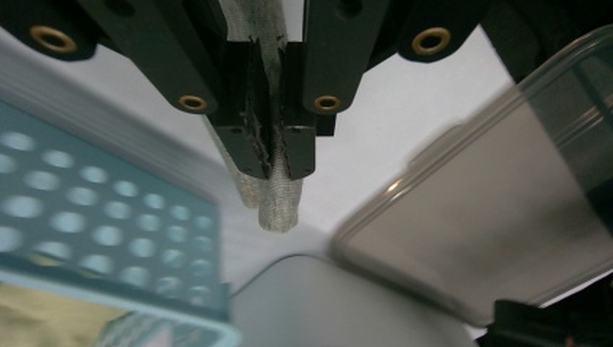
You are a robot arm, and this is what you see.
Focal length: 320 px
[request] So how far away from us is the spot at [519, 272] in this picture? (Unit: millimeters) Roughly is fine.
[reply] Maybe 333 millimetres.
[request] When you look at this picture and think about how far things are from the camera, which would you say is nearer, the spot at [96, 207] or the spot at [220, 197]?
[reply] It looks like the spot at [96, 207] is nearer.
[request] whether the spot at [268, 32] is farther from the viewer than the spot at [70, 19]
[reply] yes
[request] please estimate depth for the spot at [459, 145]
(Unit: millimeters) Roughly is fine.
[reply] Roughly 198 millimetres.
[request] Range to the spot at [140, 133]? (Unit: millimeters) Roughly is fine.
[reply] Its depth is about 162 millimetres.
